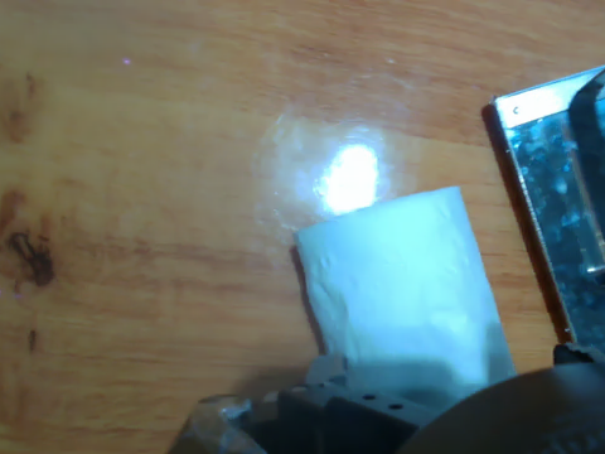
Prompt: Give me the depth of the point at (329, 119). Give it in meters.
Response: 0.345 m

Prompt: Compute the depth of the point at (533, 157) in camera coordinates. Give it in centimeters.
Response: 33.5 cm

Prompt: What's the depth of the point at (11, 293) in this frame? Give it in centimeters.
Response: 34.0 cm

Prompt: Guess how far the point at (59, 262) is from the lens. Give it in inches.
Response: 13.4 in

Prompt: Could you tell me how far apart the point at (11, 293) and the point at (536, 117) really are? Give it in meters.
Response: 0.323 m

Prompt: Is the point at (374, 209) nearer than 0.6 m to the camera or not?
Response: yes

